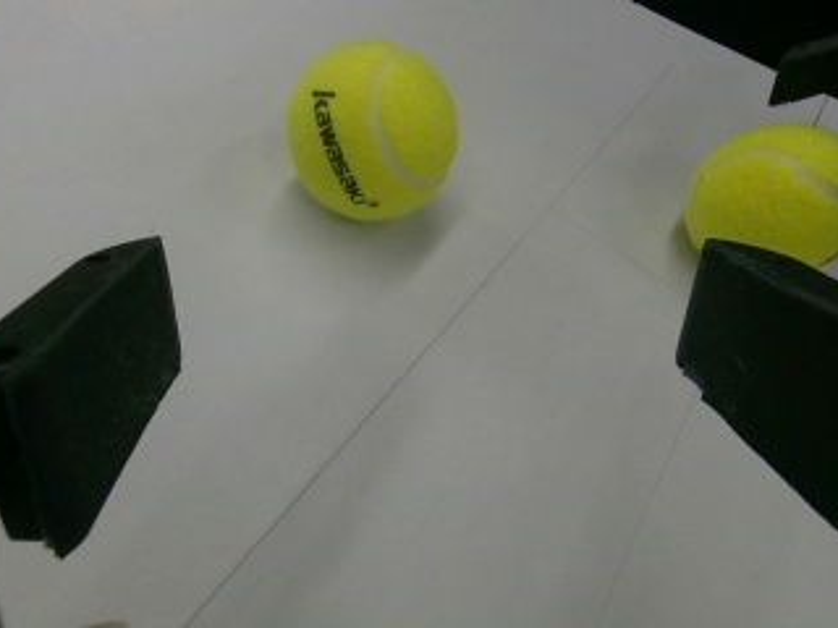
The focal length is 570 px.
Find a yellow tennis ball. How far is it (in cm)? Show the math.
Pixel: (370, 108)
Edge pixels: (373, 43), (373, 221)
Size in pixels = 221 - 43 = 178 px
Actual size ≈ 6.2 cm
Depth = focal length * actual size / size in pixels = 570 * 6.2 / 178 = 19.9 cm
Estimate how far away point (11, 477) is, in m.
0.063
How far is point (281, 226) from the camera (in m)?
0.228
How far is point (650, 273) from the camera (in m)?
0.255
